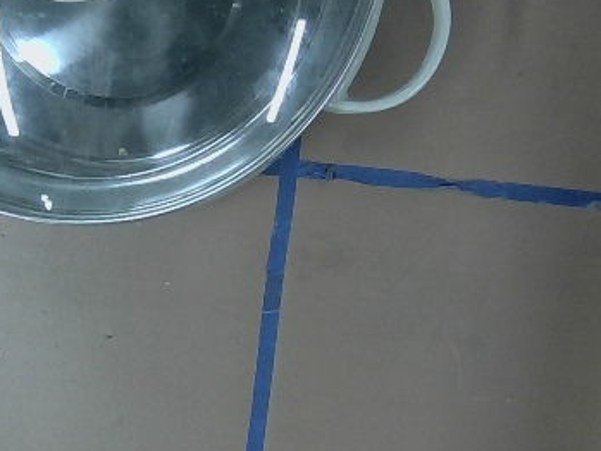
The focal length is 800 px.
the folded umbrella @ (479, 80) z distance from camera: Folded umbrella not visible.
pixel of the lid: (164, 59)
